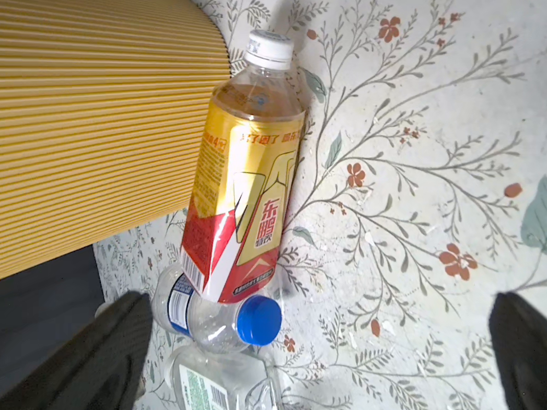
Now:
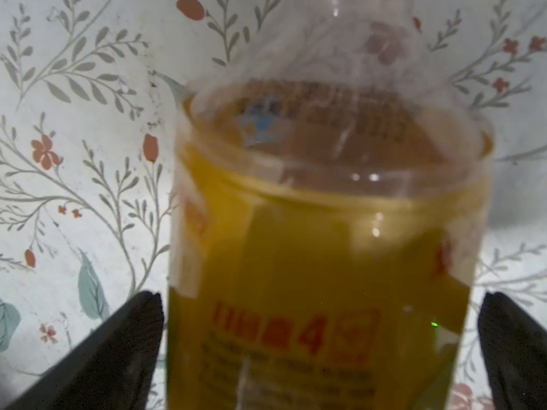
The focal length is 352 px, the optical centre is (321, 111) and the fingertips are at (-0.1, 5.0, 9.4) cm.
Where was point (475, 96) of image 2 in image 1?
[429, 51]
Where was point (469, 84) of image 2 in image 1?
[426, 45]
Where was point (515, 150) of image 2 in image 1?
[454, 77]
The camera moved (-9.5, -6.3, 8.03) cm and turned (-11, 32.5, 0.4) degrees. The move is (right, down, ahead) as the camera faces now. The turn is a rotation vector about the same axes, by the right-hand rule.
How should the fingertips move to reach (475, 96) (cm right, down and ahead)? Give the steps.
In image 1: (429, 51)
Lens distortion: small
With the camera's turn undone = (429, 51) rotated by (11, -32.5, -0.4) degrees = (223, -23)
Parallax in x = 223 − 475 = -252 px
Pixels from centre = 223 − 321 = -98 px
Depth = (focal length × move right − pixels from centre × move ahead) / parallax = (352 × (-9.5) − (-98) × 8.03) / (-252) = (-3344 − (-786.94)) / (-252) = -2557.06 / (-252) = 10.1 cm
Right of the camera = (x − centre x) × depth / focal length = (475 − 321) × 10.1 / 352 = 4.4 cm
Down from the camera = (y − centre y) × depth / focal length = (96 − 111) × 10.1 / 352 = -0.4 cm
From the fingertips = (right, down, depth) − fingertips = (4.4, -0.4, 10.1) − (-0.1, 5.0, 9.4) = (4.5, -5.4, 0.7) cm
Between the fingers? no
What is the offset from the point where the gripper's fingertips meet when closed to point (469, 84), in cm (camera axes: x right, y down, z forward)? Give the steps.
In image 1: (426, 45)
Lens distortion: small
With the camera's turn undone = (426, 45) rotated by (11, -32.5, -0.4) degrees = (219, -30)
Parallax in x = 219 − 469 = -250 px
Pixels from centre = 219 − 321 = -102 px
Depth = (focal length × move right − pixels from centre × move ahead) / parallax = (352 × (-9.5) − (-102) × 8.03) / (-250) = (-3344 − (-819.06)) / (-250) = -2524.94 / (-250) = 10.1 cm
Right of the camera = (x − centre x) × depth / focal length = (469 − 321) × 10.1 / 352 = 4.2 cm
Down from the camera = (y − centre y) × depth / focal length = (84 − 111) × 10.1 / 352 = -0.8 cm
From the fingertips = (right, down, depth) − fingertips = (4.2, -0.8, 10.1) − (-0.1, 5.0, 9.4) = (4.3, -5.8, 0.7) cm
Between the fingers? no
